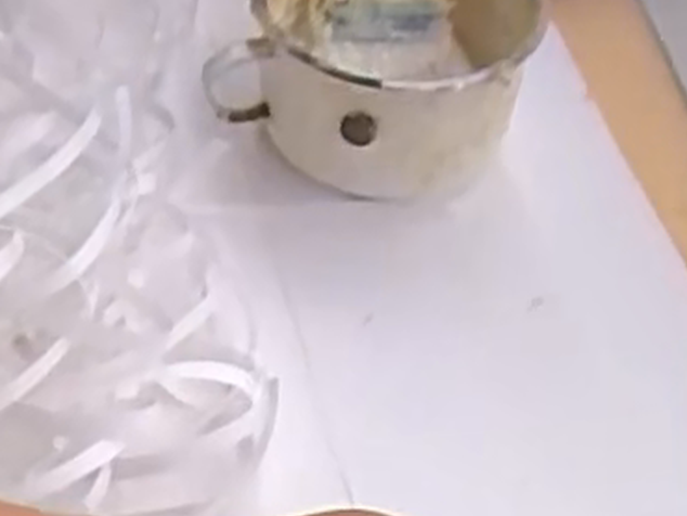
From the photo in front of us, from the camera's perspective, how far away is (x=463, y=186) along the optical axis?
0.619m

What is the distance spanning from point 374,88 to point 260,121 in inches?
4.10

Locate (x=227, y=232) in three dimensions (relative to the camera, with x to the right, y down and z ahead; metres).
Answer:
(-0.059, -0.013, 0.614)

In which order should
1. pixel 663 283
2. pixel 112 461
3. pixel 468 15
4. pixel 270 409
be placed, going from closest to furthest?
pixel 112 461
pixel 270 409
pixel 663 283
pixel 468 15

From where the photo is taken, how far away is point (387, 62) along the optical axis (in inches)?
26.06

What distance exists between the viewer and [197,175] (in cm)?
60.9

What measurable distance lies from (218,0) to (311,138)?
0.617ft

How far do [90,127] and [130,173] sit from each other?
1.12 inches

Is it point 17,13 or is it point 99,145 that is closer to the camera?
point 99,145

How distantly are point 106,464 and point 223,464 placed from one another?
64 mm

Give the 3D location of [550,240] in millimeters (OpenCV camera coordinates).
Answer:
(102, -9, 603)

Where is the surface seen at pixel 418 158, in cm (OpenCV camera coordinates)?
(3.7, -4.9, 59.8)

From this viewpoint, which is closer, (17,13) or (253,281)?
(253,281)

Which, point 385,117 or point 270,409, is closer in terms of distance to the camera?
point 270,409

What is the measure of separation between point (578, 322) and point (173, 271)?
0.629 feet

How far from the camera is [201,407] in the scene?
0.542 m

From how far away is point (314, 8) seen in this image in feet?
2.125

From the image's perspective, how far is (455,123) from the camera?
57.9 cm

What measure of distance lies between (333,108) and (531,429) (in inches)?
6.97

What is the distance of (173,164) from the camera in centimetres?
60.9

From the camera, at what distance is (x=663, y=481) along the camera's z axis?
541 mm

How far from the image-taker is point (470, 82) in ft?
1.848

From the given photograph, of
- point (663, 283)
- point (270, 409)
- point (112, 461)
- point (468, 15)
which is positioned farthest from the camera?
point (468, 15)
